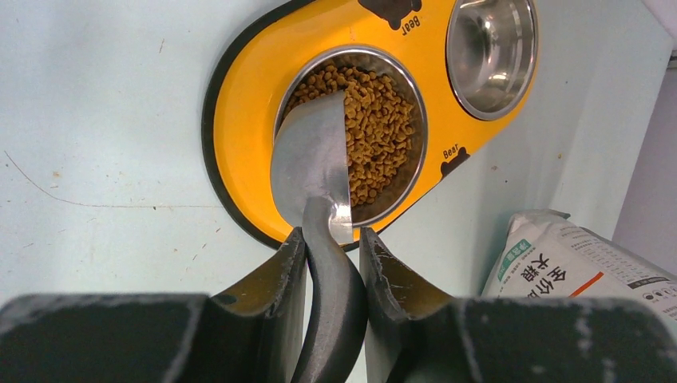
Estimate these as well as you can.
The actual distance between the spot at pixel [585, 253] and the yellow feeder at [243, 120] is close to 0.362 meters.
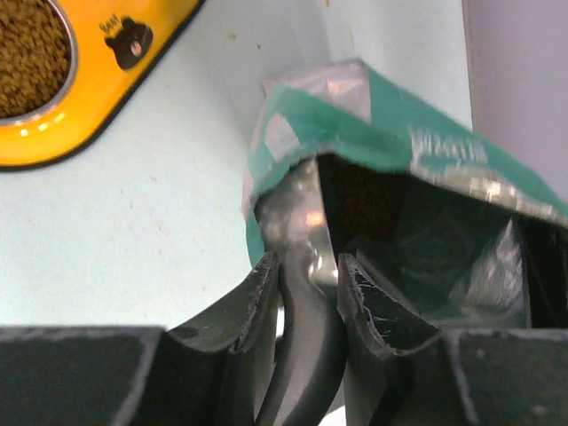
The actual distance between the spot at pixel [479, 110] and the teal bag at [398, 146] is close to 0.683 meters.
